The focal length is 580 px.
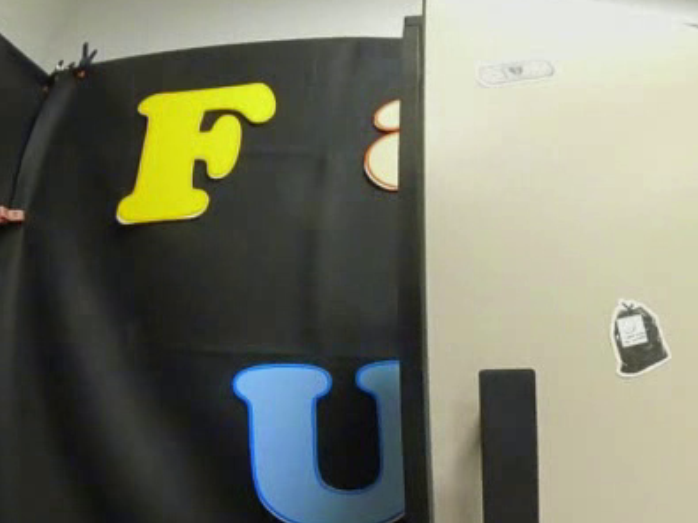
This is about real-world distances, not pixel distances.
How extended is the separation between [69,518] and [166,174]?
723 millimetres

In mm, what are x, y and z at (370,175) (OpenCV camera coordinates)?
(33, -171, 984)

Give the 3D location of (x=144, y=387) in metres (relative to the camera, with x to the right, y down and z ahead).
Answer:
(-0.358, 0.225, 0.902)

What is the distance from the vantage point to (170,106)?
1078 millimetres

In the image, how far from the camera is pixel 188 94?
1.08 m

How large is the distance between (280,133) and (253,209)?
177 millimetres

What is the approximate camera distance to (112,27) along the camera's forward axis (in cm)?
125.5

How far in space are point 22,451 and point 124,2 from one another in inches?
48.20

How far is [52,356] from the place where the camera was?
92.6 centimetres

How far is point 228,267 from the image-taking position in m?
0.95

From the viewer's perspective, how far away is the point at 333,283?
3.042 ft

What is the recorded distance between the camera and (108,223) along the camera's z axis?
3.303 ft

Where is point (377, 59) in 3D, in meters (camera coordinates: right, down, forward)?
(0.037, -0.470, 1.089)

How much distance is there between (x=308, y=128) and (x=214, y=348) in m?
0.48

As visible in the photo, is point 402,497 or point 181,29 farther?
point 181,29

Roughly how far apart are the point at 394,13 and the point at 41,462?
1.23 m

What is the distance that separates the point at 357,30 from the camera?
114.7cm

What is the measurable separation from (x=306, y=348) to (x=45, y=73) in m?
0.96

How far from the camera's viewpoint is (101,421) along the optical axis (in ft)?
2.90

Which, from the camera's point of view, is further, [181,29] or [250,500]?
[181,29]
